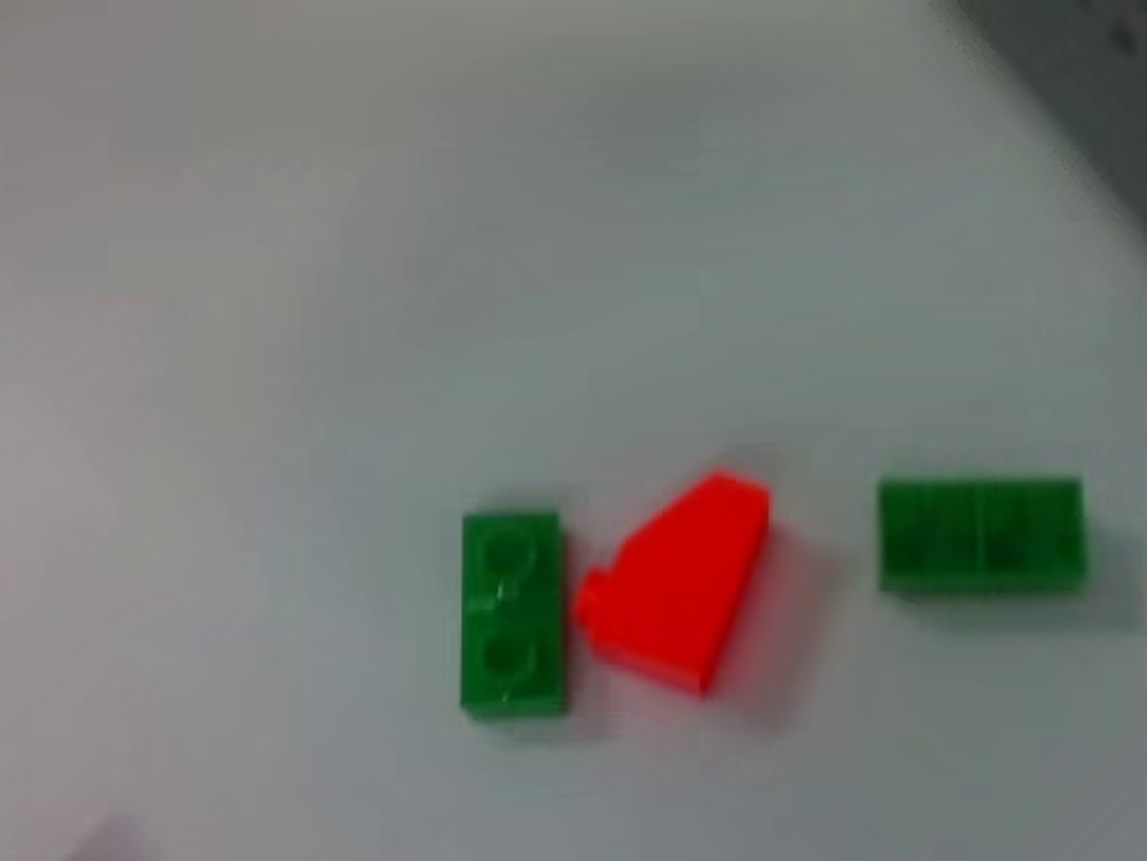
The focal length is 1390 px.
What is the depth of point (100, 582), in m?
0.23
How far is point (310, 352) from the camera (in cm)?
24.5
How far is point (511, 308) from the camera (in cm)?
24.6
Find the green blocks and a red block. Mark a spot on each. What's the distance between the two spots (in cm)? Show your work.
Green blocks: at (513, 610), depth ≈ 22.3 cm
Red block: at (677, 580), depth ≈ 21.7 cm
Difference in the image plane ≈ 2.7 cm
Depth difference = 22.3 - 21.7 = 0.6 cm
Total distance = √(difference in the image plane² + depth difference²) = √(2.7² + 0.6²) = 2.8 cm
